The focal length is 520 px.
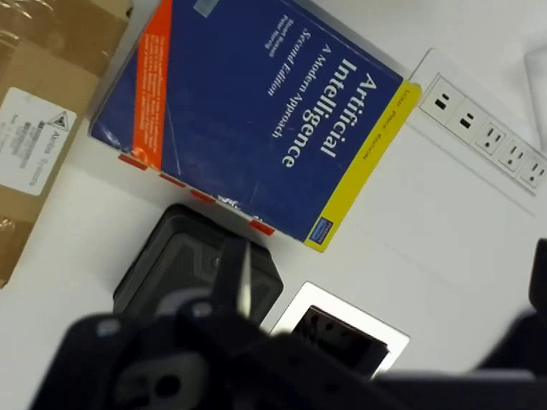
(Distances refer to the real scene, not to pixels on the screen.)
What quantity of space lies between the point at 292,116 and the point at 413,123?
0.151m

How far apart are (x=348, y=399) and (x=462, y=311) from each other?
2.026 ft

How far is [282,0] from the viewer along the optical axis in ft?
1.444

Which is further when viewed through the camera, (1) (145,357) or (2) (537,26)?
(2) (537,26)

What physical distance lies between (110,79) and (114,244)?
0.158 m

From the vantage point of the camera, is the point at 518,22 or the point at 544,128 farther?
the point at 544,128

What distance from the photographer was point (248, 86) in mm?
455

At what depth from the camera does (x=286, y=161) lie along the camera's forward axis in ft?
1.588

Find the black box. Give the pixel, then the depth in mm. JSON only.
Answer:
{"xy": [179, 265], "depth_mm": 457}

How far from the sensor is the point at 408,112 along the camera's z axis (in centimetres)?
49.4

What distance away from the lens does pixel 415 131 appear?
1.809 ft

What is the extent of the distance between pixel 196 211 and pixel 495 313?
40.6 cm

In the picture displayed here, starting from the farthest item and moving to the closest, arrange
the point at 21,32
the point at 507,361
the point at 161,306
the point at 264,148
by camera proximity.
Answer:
the point at 507,361, the point at 264,148, the point at 161,306, the point at 21,32

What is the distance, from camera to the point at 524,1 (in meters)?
0.529

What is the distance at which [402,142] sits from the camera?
551mm

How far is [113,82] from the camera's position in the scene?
17.46 inches

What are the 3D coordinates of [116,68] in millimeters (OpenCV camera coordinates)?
(-137, -120, 461)

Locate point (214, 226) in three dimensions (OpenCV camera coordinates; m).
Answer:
(-0.058, 0.021, 0.516)
